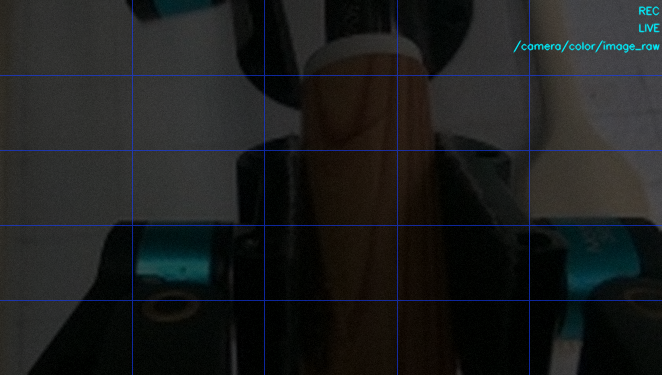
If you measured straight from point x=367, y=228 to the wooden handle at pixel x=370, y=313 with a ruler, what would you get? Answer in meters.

0.010 meters

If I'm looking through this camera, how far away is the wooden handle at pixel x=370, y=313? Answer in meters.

Depth: 0.076 meters.

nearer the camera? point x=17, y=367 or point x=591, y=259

The nearer one is point x=591, y=259.

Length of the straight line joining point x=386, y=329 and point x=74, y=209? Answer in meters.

roughly 0.114 meters

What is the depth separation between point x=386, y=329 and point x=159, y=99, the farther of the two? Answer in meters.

Point x=159, y=99 sits 0.101 meters further back.

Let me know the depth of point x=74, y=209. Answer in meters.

The depth is 0.165 meters.

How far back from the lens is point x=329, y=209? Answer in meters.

Depth: 0.081 meters.

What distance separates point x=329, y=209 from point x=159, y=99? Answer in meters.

~0.108 meters

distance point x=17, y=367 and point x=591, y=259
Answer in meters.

Around 0.131 meters, point to point.

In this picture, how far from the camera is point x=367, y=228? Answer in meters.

I'd estimate 0.079 meters.

